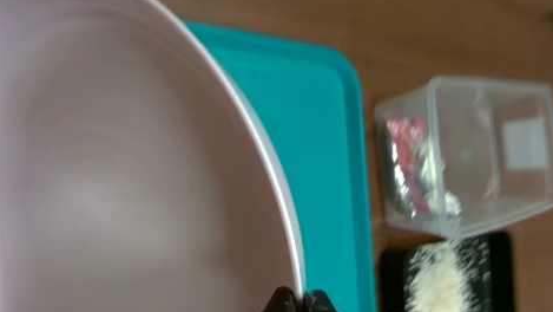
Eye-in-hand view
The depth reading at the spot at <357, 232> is 46 centimeters.
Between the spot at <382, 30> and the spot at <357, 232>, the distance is 28 centimeters.
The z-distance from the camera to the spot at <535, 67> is 77 centimeters.
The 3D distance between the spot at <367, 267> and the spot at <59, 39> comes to 40 centimeters.
